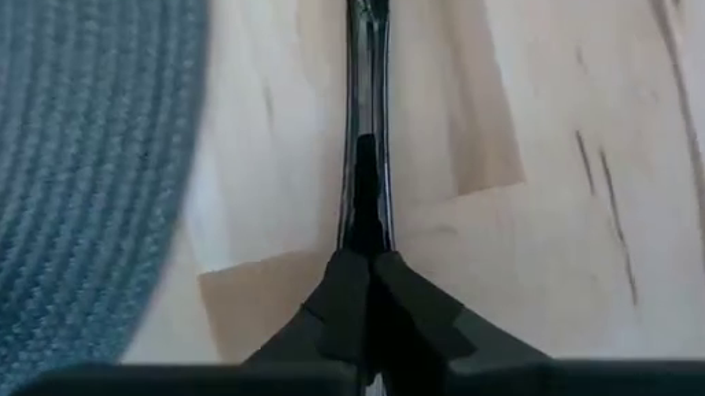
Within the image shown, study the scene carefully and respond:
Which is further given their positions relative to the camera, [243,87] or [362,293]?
[243,87]

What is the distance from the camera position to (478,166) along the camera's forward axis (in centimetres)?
10.6

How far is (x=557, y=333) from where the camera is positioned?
10.8cm

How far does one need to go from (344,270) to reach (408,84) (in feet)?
0.15

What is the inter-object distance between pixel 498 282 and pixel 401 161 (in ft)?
0.12

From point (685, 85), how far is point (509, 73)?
0.04 metres

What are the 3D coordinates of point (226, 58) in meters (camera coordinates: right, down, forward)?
(-0.029, -0.033, 0.102)

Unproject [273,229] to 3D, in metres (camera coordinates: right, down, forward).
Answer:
(-0.019, 0.007, 0.104)

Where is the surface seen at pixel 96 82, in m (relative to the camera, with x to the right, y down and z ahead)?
(-0.060, -0.027, 0.101)

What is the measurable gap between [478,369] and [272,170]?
64mm

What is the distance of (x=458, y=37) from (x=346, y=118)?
0.03 metres

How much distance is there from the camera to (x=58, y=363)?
102 mm

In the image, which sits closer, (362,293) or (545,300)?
(362,293)

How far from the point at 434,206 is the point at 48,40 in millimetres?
99

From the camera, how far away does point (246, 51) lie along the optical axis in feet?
0.34

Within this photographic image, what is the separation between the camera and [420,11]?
0.10 meters

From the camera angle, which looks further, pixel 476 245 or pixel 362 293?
pixel 476 245

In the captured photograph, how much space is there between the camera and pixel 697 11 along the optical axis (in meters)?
0.11

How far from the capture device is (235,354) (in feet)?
0.34

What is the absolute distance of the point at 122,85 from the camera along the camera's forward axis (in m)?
0.10

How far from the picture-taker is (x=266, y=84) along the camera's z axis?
10.3cm
